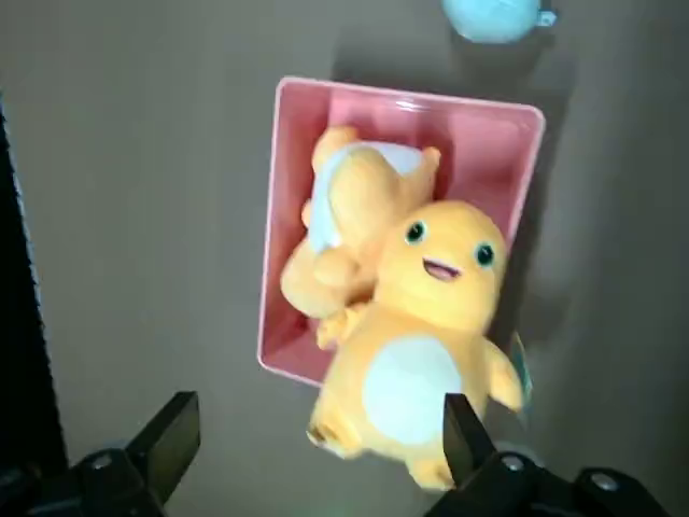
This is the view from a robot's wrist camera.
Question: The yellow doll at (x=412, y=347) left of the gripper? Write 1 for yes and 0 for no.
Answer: 0

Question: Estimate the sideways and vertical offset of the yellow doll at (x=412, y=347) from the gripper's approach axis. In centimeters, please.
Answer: Right by 5.9 centimeters, down by 3.8 centimeters.

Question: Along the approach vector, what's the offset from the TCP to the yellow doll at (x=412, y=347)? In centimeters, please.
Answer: Around 17.7 centimeters.

